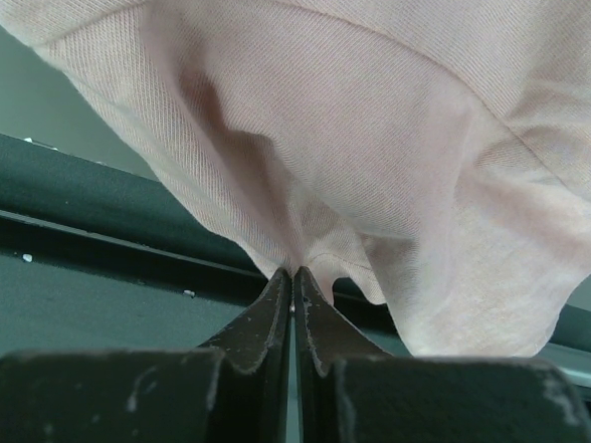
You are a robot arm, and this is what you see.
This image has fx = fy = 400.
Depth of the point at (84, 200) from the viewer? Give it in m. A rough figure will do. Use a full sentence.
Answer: The point at (84, 200) lies at roughly 0.13 m from the camera.
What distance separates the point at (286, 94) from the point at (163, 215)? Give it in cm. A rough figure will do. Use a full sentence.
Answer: The distance from the point at (286, 94) to the point at (163, 215) is 7 cm.
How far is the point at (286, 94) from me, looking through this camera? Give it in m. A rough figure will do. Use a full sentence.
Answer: The point at (286, 94) appears at a camera distance of 0.10 m.
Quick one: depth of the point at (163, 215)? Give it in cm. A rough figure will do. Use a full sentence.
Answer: From the lens, the point at (163, 215) is about 14 cm away.
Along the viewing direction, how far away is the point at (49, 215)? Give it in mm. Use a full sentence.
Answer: The point at (49, 215) has a depth from the camera of 135 mm.
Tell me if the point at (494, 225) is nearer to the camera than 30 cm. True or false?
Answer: True.
